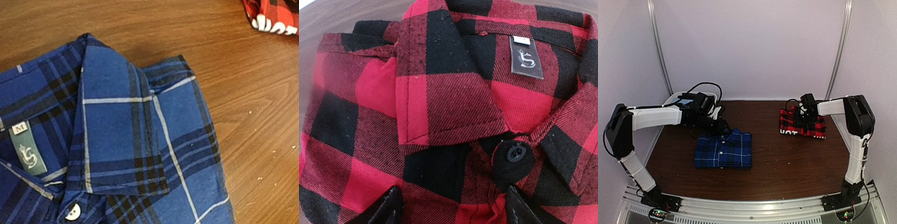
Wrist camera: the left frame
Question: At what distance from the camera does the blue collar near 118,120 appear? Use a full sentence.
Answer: The range from the camera to the blue collar near 118,120 is 16.3 cm.

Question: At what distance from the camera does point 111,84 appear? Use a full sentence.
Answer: The range from the camera to point 111,84 is 16.4 cm.

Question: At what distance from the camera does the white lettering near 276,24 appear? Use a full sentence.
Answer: The range from the camera to the white lettering near 276,24 is 29.4 cm.

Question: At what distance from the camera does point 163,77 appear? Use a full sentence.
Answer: The range from the camera to point 163,77 is 18.4 cm.

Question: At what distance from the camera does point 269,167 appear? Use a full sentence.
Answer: The range from the camera to point 269,167 is 28.9 cm.

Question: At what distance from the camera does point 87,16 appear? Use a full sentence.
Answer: The range from the camera to point 87,16 is 20.0 cm.

